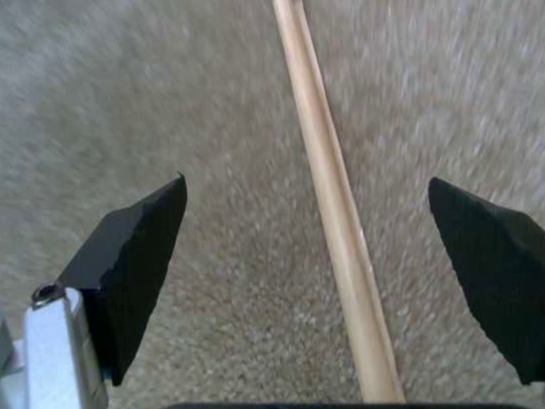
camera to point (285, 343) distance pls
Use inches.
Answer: 5.8 inches
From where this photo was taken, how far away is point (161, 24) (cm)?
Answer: 19.9 centimeters
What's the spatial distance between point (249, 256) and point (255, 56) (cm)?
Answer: 8.8 centimeters
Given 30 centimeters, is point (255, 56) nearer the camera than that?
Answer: yes
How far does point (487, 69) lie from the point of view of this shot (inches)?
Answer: 6.6 inches
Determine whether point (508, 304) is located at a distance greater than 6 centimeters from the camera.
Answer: yes
